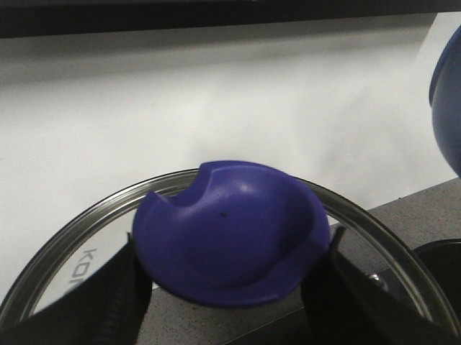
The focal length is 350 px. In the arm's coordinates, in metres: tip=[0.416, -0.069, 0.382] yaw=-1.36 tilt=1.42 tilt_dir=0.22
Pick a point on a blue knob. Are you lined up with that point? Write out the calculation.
Blue knob: pixel (234, 241)
Going straight down, the gripper lands at: (229, 258)
Offset right in the image ≈ 0.002 m
Offset up in the image ≈ 0.001 m
Image right, in the arm's axes = (cos(yaw), sin(yaw)) = (cos(-1.36), sin(-1.36)) = (0.209, -0.978)
Image up, in the arm's axes = (-sin(yaw), cos(yaw)) = (0.978, 0.209)
Move = offset right × image right + offset up × image up = 0.002 × (0.209, -0.978) + 0.001 × (0.978, 0.209) = (0.001, -0.002) m
New position = tip + move = (0.416, -0.069) + (0.001, -0.002) = (0.417, -0.071) m
Length of the move = √(0.001² + (-0.002)²) = 0.002 m
Lined up (within 0.02 m)? 0.002 < 0.02, so yes
